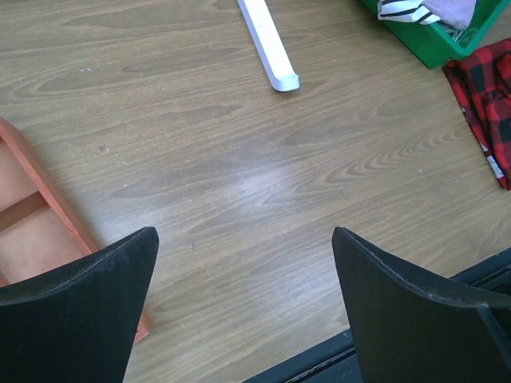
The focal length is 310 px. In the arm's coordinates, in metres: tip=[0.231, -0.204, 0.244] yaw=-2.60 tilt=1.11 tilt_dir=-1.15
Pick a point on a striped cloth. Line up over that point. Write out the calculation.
Striped cloth: at (413, 13)
Where the gripper would land: (205, 253)
Offset right in the image: about 0.260 m
Offset up in the image: about 0.316 m
Image right, in the arm's axes = (cos(yaw), sin(yaw)) = (cos(-2.60), sin(-2.60)) = (-0.857, -0.516)
Image up, in the arm's axes = (-sin(yaw), cos(yaw)) = (0.516, -0.857)
Move = offset right * image right + offset up * image up = 0.260 * (-0.857, -0.516) + 0.316 * (0.516, -0.857) = (-0.060, -0.405) m
New position = tip + move = (0.231, -0.204) + (-0.060, -0.405) = (0.171, -0.609) m
Distance to move = sqrt((-0.060)^2 + (-0.405)^2) = 0.409 m
Lined up already (within 0.02 m)? 0.409 >= 0.02, so no
